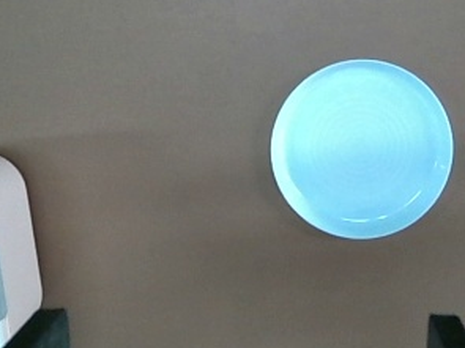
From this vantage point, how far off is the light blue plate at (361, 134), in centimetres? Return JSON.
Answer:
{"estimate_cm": 62.6}
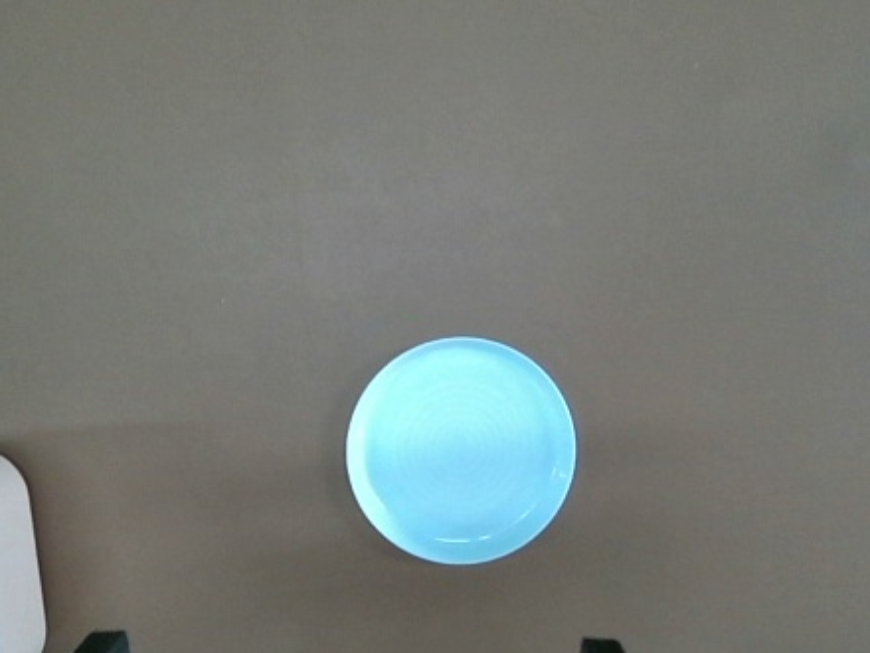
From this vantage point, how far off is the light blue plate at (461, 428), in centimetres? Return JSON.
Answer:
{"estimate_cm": 62.2}
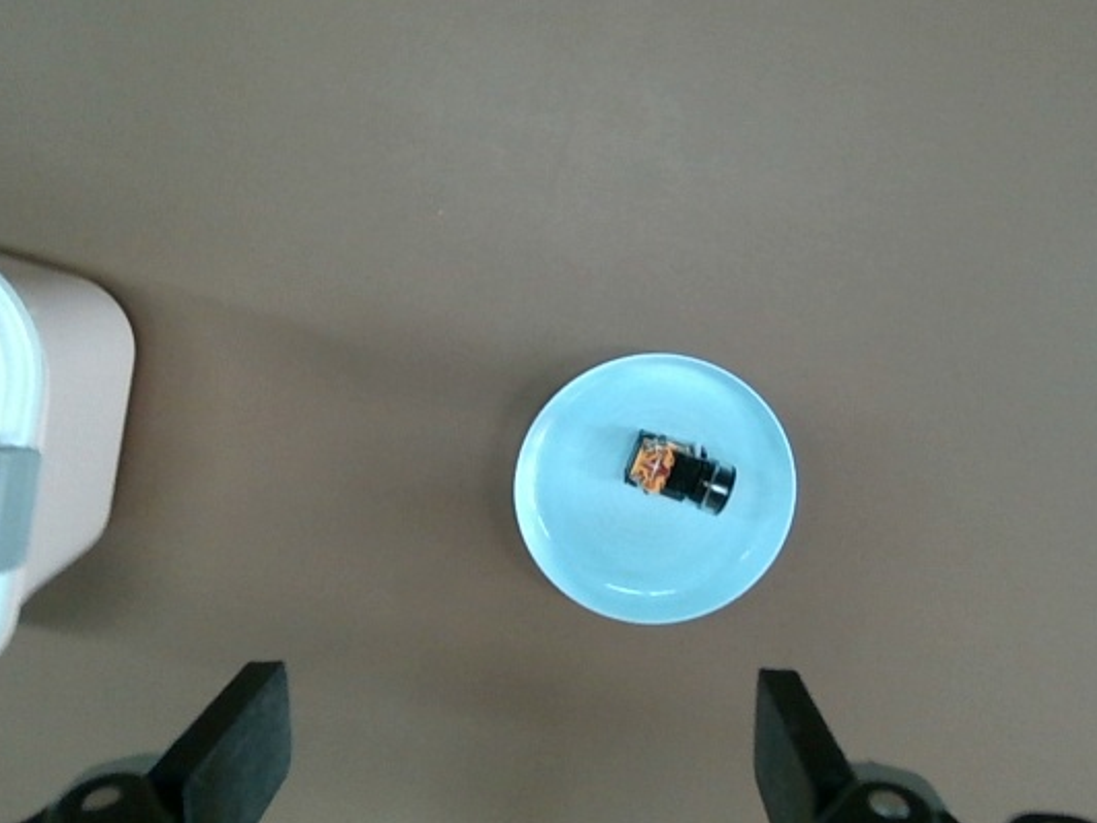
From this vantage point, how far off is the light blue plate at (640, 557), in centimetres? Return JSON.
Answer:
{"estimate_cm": 54.0}
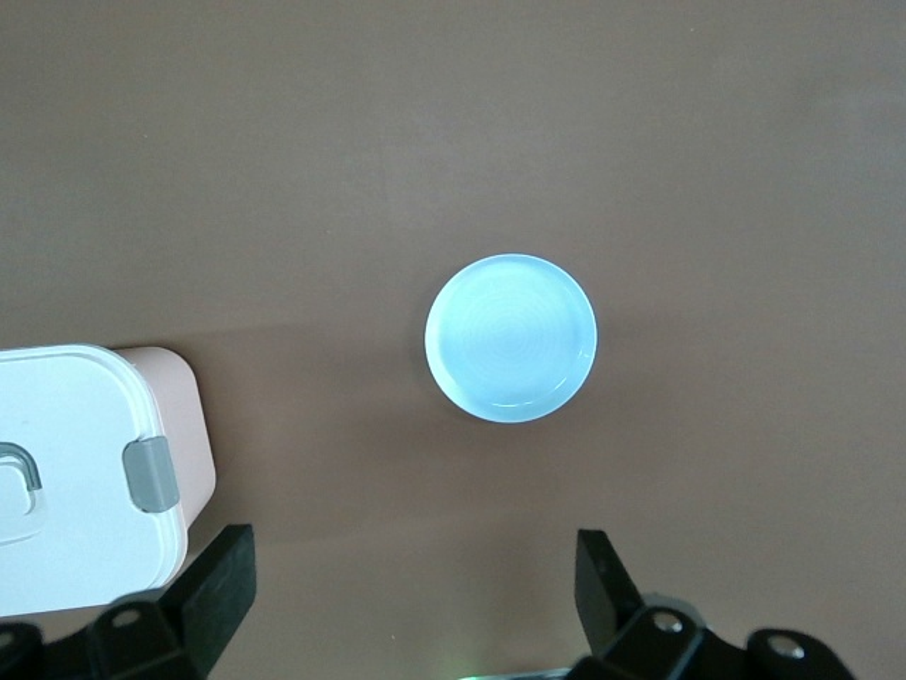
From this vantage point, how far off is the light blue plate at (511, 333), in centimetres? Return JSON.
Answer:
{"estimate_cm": 59.7}
